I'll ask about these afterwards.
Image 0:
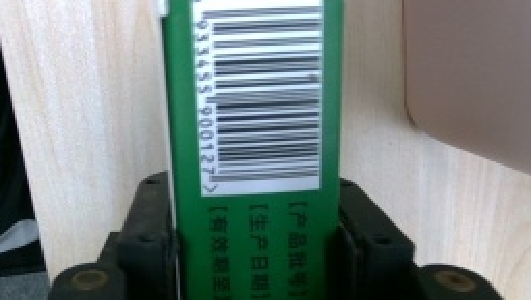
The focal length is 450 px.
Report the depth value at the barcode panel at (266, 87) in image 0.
Somewhere near 7.7 centimeters.
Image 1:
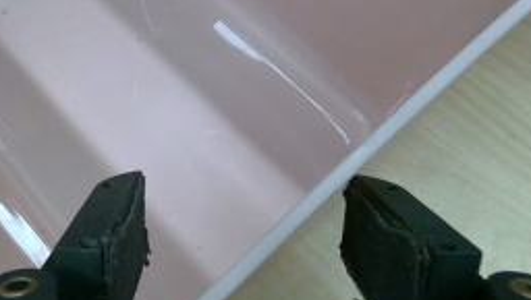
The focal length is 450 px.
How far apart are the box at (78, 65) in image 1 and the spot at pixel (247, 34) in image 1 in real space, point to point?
Somewhere around 8.8 centimeters.
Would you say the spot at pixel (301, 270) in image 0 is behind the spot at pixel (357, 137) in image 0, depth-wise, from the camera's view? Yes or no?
no
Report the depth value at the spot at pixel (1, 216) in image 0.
Close to 26.8 centimeters.
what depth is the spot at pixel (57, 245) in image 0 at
Depth: 20.8 centimeters.
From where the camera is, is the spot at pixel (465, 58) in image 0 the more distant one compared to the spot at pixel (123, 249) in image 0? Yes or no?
yes
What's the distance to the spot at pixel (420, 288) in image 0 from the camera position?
About 7.2 centimeters from the camera.
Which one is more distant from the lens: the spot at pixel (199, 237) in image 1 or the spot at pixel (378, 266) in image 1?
My answer is the spot at pixel (199, 237) in image 1.
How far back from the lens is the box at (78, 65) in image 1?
Somewhere near 22.1 centimeters.
